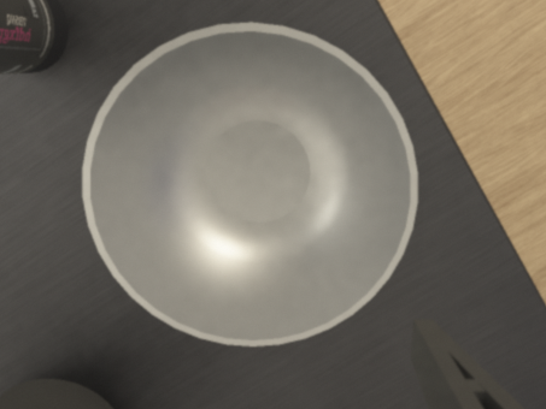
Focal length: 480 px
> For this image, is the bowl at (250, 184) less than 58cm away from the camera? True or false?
true
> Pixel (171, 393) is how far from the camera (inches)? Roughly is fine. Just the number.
11
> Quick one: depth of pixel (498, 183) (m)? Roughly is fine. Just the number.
1.05
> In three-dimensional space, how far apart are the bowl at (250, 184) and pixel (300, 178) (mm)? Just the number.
26
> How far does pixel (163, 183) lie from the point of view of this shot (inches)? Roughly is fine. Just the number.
9
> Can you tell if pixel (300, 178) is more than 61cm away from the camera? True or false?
false
